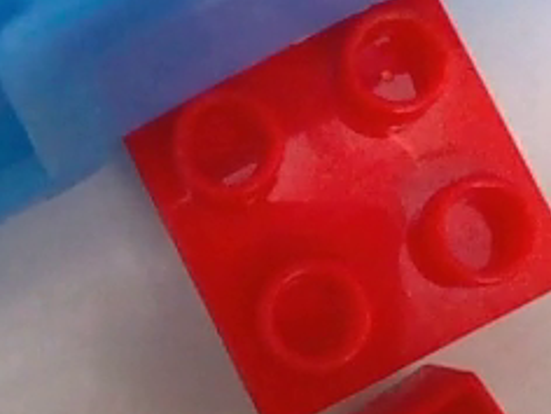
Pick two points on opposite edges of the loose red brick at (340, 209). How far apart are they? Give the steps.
Real size ≈ 3.0 cm
Edge pixels: (197, 285), (505, 124)
Size in pixels = √((505 − 197)² + (285 − 124)²) = 348 px
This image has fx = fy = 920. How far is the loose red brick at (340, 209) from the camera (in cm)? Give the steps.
Depth = focal length × real size / size in pixels = 920 × 3.0 / 348 = 7.9 cm
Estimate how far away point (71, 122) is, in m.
0.065
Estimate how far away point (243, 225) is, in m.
0.079
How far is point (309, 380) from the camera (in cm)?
7.8
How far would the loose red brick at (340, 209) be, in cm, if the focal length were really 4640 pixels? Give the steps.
Depth = focal length × real size / size in pixels = 4640 × 3.0 / 348 = 40.0 cm
